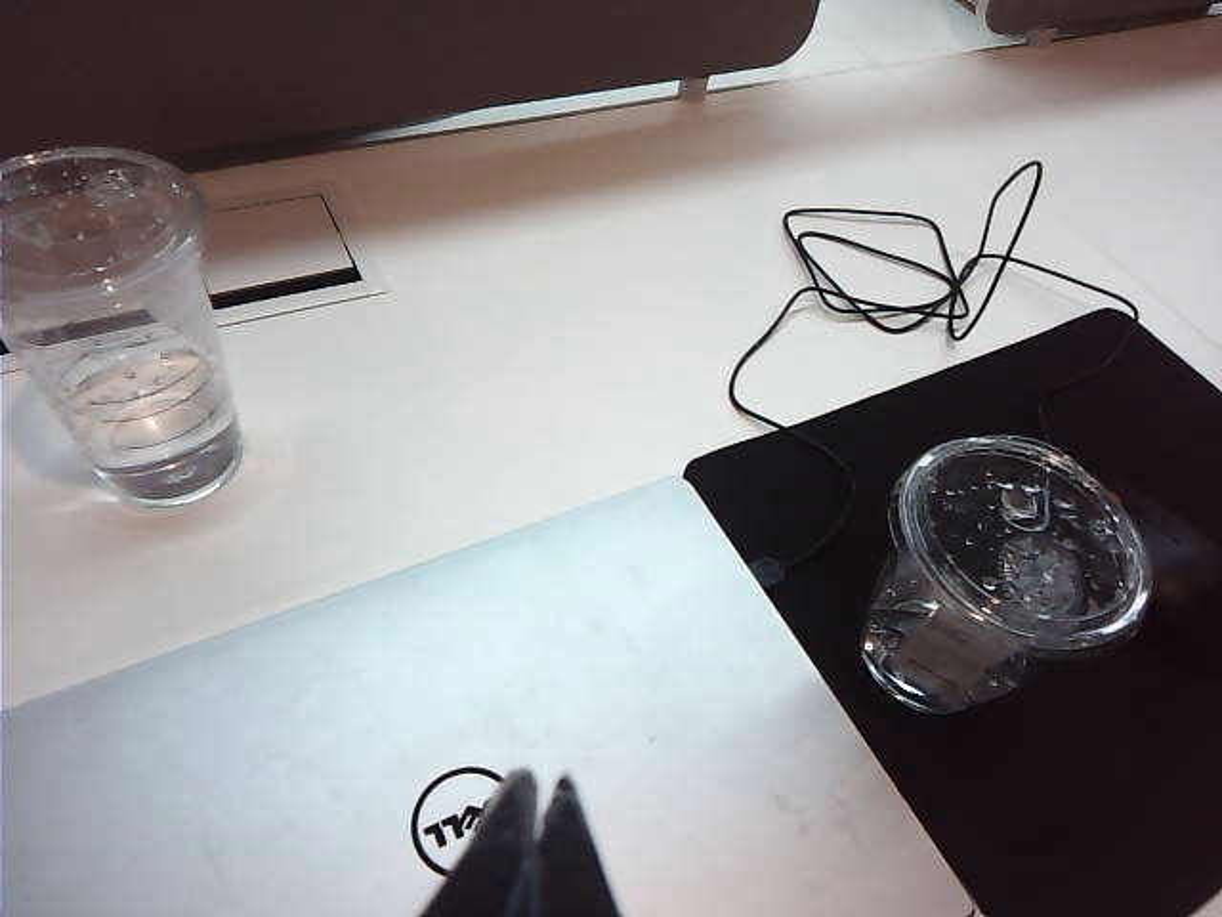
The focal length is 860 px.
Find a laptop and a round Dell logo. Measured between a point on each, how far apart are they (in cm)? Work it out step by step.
Laptop: at (440, 709), depth ≈ 35.7 cm
Round Dell logo: at (459, 826), depth ≈ 32.9 cm
Difference across the image ≈ 3.8 cm
Depth difference = 35.7 - 32.9 = 2.8 cm
Distance = sqrt(difference across the image^2 + depth difference^2) = sqrt(3.8^2 + 2.8^2) = 4.7 cm
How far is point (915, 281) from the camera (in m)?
0.612
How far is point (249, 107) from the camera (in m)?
0.569
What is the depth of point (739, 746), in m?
0.365
